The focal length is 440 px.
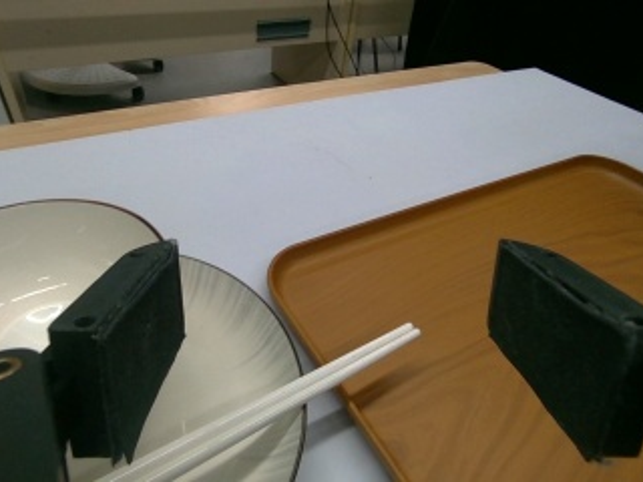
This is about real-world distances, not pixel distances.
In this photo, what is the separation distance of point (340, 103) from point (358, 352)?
1.195 feet

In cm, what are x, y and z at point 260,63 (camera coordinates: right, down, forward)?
(-29.7, -85.6, 207.9)

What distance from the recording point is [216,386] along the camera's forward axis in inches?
8.14

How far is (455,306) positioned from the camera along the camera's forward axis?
27.3 centimetres

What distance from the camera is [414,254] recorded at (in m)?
0.307

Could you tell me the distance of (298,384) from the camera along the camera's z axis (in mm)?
183

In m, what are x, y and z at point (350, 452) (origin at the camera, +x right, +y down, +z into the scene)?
(0.013, 0.097, 0.199)

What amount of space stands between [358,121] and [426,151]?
3.25 inches

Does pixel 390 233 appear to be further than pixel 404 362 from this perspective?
Yes

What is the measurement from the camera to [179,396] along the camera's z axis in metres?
0.201

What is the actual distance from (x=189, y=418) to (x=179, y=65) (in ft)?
6.738

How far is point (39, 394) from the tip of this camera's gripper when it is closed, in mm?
72

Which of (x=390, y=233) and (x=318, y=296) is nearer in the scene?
(x=318, y=296)

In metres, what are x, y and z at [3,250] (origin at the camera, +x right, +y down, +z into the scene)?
(-0.143, 0.004, 0.185)

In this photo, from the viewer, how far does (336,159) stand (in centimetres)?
39.8

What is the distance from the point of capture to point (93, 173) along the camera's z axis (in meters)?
0.339

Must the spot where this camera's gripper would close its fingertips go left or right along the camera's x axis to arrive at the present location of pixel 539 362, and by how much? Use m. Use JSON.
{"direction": "right", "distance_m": 0.039}

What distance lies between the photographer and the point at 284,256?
10.87 inches

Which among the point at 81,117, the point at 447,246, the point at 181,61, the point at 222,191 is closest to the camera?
the point at 447,246

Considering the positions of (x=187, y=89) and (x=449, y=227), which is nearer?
(x=449, y=227)

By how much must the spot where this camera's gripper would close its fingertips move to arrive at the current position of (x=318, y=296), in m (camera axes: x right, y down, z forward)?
(-0.004, 0.026, 0.151)

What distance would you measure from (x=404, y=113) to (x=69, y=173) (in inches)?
13.58

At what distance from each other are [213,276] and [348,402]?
0.311ft

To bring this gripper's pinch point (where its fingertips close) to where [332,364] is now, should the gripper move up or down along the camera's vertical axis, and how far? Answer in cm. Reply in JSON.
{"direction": "down", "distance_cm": 4.6}

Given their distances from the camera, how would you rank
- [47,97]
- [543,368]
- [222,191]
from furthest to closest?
[47,97], [222,191], [543,368]

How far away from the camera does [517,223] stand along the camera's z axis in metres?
0.350

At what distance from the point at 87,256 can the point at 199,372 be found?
79mm
